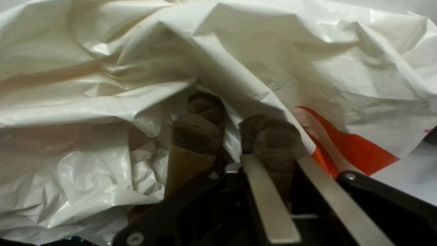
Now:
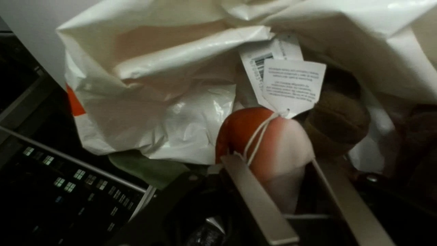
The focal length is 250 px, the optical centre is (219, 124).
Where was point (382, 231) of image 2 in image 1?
on the gripper
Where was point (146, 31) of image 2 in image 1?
[31, 80]
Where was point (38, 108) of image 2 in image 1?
out of view
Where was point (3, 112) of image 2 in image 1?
out of view
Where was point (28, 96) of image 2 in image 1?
out of view
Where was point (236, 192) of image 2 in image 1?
on the gripper
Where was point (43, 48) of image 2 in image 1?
out of view
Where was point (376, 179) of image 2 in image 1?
on the gripper
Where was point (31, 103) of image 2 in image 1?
out of view
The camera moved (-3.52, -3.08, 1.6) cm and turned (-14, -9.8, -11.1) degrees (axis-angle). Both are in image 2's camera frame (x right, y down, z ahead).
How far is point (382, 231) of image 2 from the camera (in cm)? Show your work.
Same point in image 1: it moves with the camera, so can't triangulate
Estimated depth ≈ 7.5 cm
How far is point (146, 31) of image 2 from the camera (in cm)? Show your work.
Same point in image 1: (31, 80)
Lens distortion: small
Corrected for the turn = (31, 80) rotated by (14, 9.8, 11.1) degrees = (95, -11)
Parallax in x = 95 − 146 = -51 px
Pixels from centre = 95 − 219 = -124 px
Depth = (focal length × move right − pixels from centre × move ahead) ÷ parallax = (250 × (-3.52) − (-124) × 1.6) ÷ (-51) = (-880 − (-198.4)) ÷ (-51) = -681.6 ÷ (-51) = 13.4 cm
